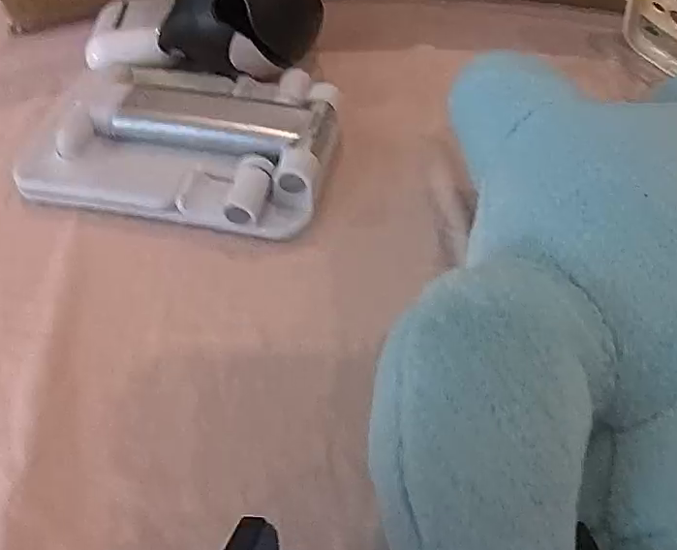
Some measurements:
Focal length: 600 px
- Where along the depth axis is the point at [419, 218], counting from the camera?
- 22.6 cm
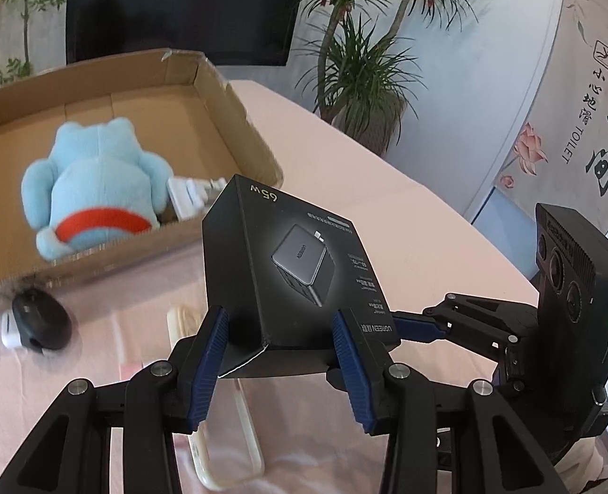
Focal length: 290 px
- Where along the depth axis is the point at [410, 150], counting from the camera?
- 175.2 cm
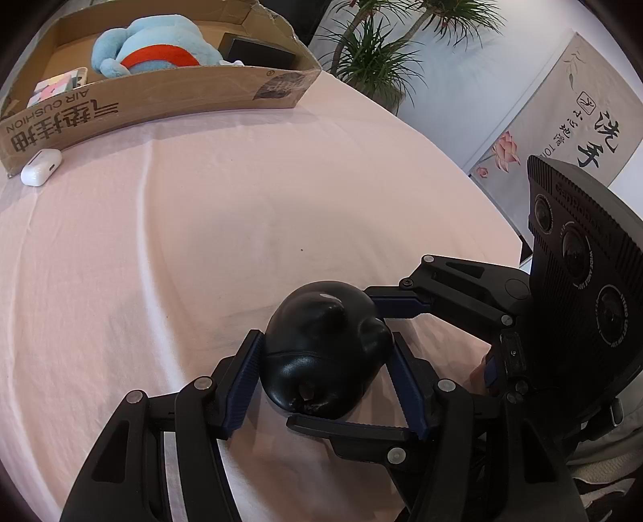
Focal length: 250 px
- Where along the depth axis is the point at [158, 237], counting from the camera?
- 13.3 cm
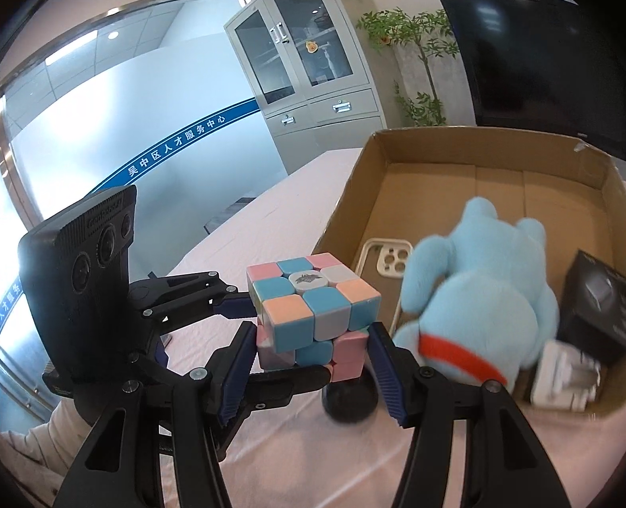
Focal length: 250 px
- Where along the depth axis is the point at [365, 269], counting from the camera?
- 34.1 cm
